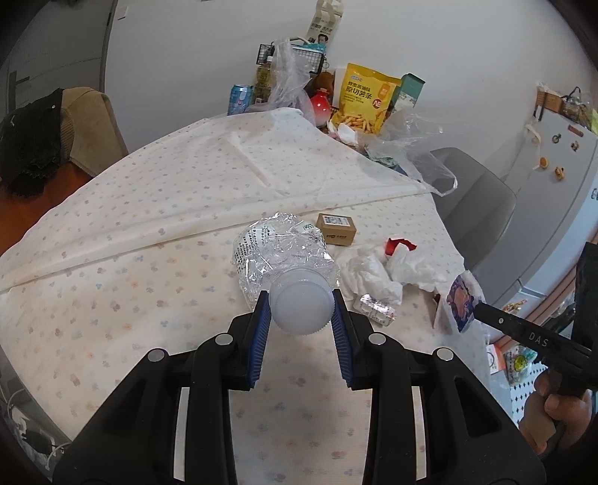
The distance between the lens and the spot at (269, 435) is 122 millimetres.
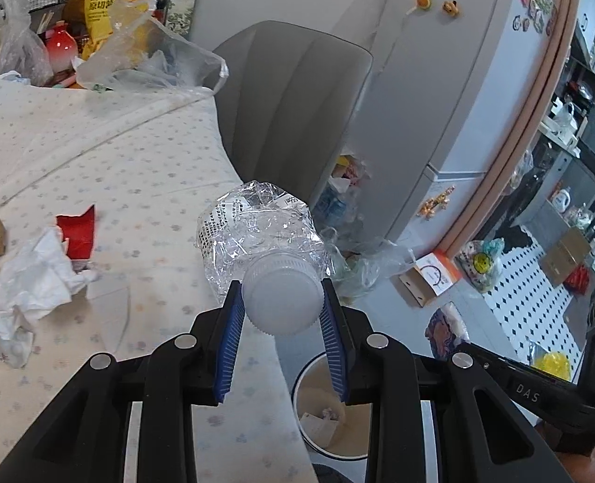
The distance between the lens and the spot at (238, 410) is 167 millimetres.
